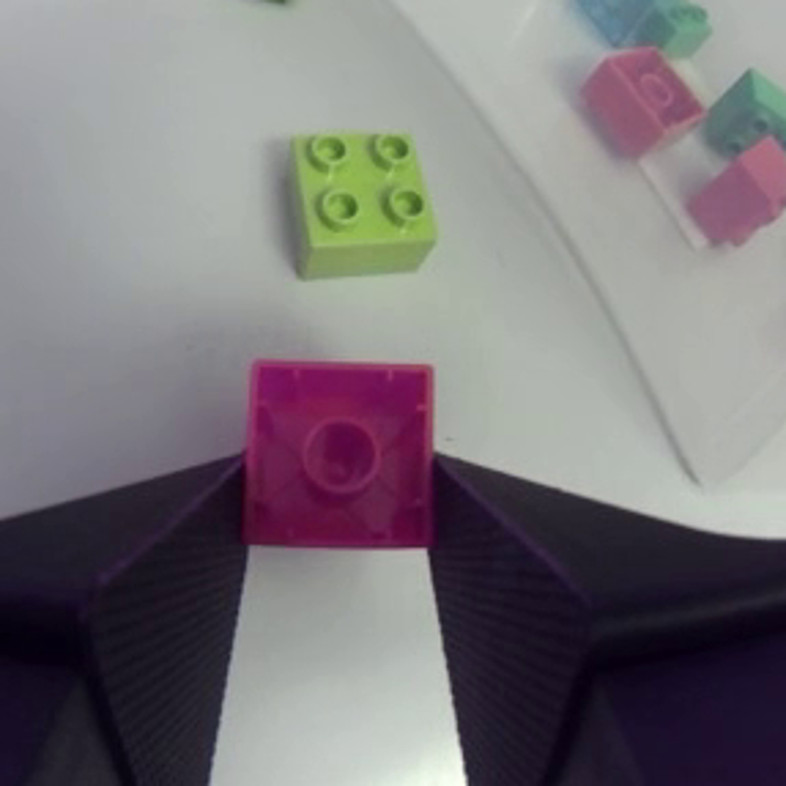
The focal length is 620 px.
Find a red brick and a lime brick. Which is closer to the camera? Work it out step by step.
Red brick: pixel (338, 453), depth ~ 10.4 cm
Lime brick: pixel (365, 201), depth ~ 14.6 cm
Compare the depths: 10.4 < 14.6
Answer: red brick
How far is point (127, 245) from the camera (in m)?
0.150
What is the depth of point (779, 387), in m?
0.177
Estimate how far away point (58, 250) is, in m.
0.146
